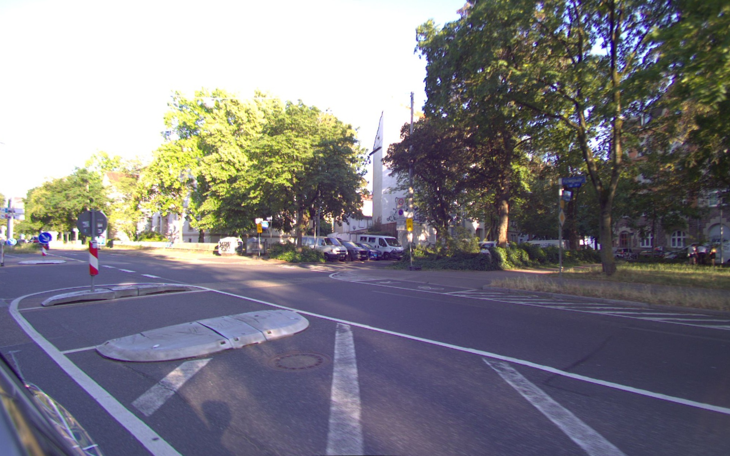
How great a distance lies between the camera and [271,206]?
35155mm

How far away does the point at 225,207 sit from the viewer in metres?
35.4

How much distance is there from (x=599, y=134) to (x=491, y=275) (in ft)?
23.0

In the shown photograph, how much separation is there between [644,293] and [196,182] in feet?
145

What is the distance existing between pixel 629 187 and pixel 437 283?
25.8 m

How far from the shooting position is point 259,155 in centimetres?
2582

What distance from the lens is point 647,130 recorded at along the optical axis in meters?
16.9

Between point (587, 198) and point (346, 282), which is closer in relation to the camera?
point (346, 282)

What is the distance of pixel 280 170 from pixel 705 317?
69.0 feet

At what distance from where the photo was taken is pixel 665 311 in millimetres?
8871

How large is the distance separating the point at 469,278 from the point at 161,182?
1621 inches

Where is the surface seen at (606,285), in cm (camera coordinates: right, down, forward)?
(739, 172, 1135)

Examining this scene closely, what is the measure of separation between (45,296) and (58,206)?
59.0 meters

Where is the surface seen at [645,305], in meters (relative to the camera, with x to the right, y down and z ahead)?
(7.20, 1.93, 9.54)

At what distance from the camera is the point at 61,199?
54.3 meters

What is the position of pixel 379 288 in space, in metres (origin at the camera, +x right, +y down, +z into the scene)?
(0.63, 1.88, 11.92)

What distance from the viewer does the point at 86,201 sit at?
5568 cm

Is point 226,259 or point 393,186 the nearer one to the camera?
point 226,259

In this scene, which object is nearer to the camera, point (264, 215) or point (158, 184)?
point (264, 215)

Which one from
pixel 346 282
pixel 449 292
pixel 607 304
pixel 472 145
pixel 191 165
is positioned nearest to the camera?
pixel 607 304

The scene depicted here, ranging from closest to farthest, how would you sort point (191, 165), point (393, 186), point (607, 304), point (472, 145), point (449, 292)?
point (607, 304)
point (449, 292)
point (472, 145)
point (191, 165)
point (393, 186)

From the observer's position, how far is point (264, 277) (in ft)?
47.2

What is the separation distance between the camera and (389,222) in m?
52.9
